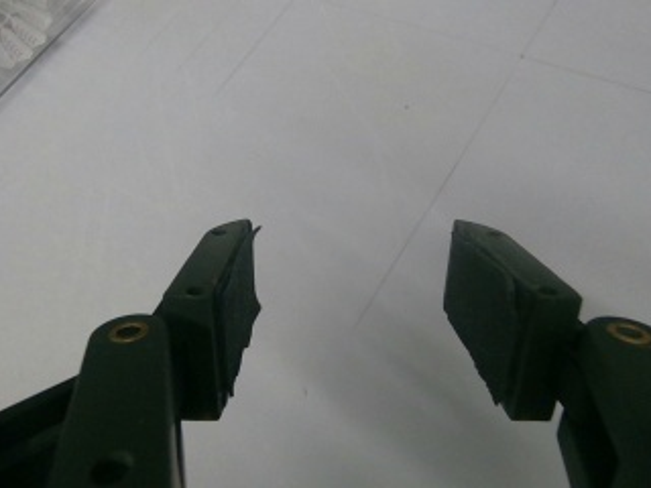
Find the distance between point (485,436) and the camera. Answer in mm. 136 mm
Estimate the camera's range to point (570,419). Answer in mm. 70 mm
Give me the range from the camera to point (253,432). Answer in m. 0.149 m
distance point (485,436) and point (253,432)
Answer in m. 0.075 m
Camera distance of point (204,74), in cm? 22.2 cm
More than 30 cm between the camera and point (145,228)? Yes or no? no
